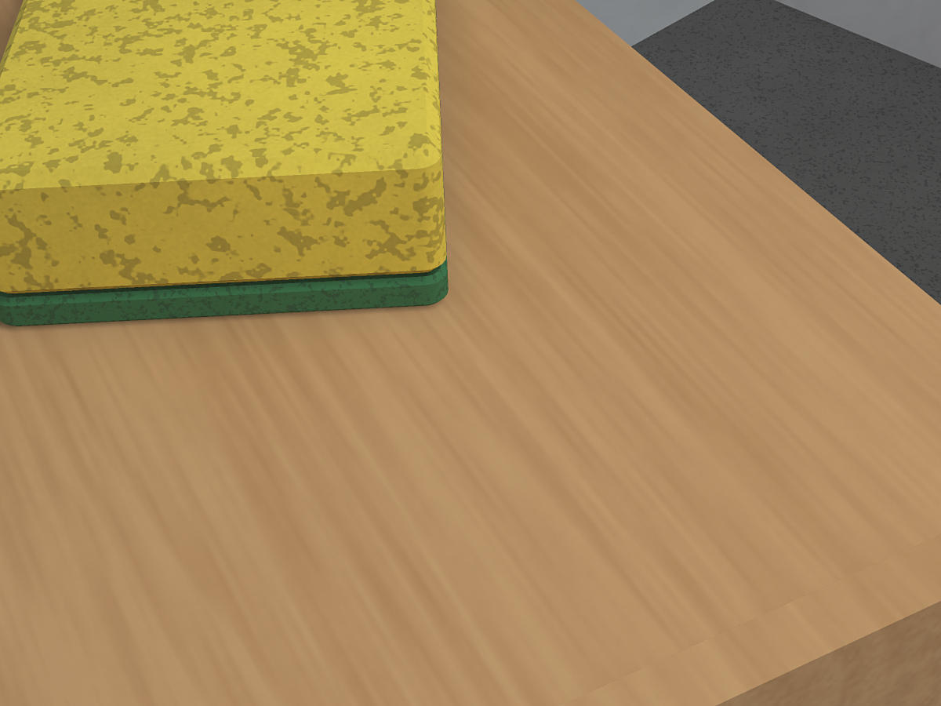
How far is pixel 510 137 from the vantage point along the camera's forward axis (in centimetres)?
29.3

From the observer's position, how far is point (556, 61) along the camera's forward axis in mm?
314

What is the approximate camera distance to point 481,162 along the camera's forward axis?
0.29m

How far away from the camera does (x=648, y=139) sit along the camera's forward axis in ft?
0.96

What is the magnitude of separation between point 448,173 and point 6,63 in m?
0.08

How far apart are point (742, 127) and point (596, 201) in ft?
2.48

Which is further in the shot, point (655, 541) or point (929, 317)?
point (929, 317)

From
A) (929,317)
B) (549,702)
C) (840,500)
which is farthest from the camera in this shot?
(929,317)

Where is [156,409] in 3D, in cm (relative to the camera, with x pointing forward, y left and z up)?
(24.0, 4.8, -0.9)

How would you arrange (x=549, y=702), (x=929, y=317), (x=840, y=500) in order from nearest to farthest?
(x=549, y=702) < (x=840, y=500) < (x=929, y=317)

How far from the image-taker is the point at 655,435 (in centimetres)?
23.2

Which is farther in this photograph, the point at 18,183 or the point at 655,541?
the point at 18,183

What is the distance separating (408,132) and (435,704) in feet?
0.29

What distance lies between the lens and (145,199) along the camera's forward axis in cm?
24.0

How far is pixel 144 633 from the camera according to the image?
8.14 inches

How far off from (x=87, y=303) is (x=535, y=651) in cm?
9.7

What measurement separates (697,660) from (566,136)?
0.403 ft

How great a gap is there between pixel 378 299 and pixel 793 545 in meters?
0.08

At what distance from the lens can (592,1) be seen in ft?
8.84

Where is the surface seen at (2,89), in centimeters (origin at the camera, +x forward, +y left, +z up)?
(25.6, 7.6, 4.3)

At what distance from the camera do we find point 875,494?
8.71 inches

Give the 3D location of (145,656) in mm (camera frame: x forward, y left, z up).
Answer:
(204, 42, -39)

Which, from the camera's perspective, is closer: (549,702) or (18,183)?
(549,702)
